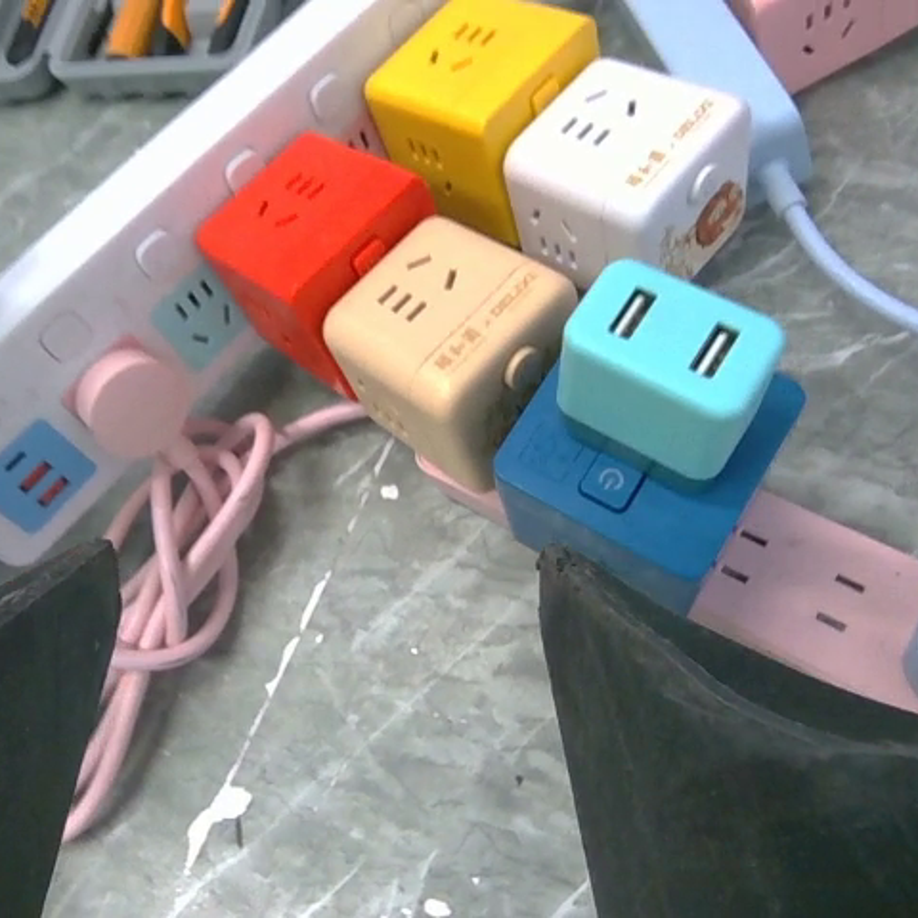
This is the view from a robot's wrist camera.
Q: Suppose I flip the picture like a mirror. Where does the blue cube socket at (672, 352) land relative to the pink socket at (125, 400): right or left?
A: Left
Q: If the pink socket at (125, 400) is nudged a bit to the left in the camera view, does the horizontal gap between it and the blue cube socket at (672, 352) shrink?
A: No
Q: Suppose a sound pulse were emitted from the camera. Which would it hit later, the pink socket at (125, 400) or the blue cube socket at (672, 352)?
A: The pink socket
